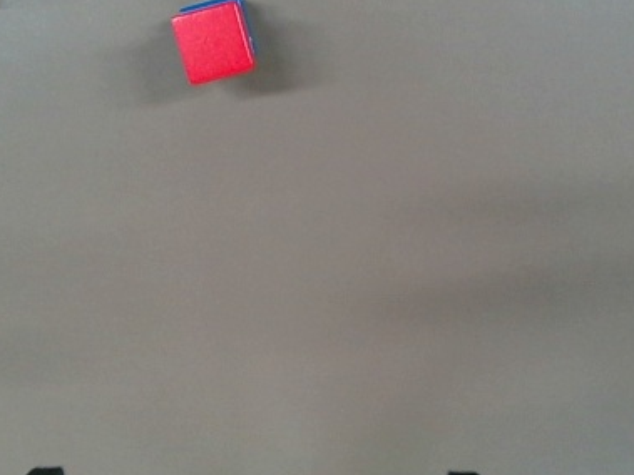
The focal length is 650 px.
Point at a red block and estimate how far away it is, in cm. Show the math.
Pixel: (214, 45)
Edge pixels: (204, 2), (223, 79)
Span in the image = √((223 - 204)² + (79 - 2)²) = 79 px
True span ≈ 5.6 cm
Depth = focal length × true span / span in the image = 650 × 5.6 / 79 = 46.1 cm
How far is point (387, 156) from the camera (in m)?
0.592
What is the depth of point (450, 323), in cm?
64.5
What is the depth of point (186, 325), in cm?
63.1
